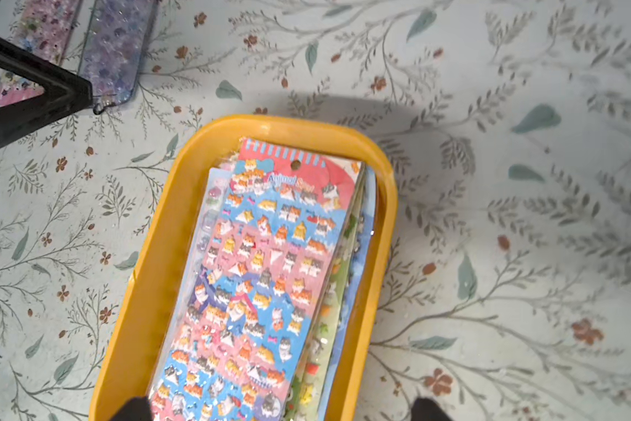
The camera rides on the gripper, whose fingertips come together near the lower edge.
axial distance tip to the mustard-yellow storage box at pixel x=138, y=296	0.143 metres
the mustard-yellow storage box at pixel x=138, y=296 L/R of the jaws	Left
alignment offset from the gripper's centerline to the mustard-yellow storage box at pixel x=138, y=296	Left by 0.103 metres, down by 0.079 metres
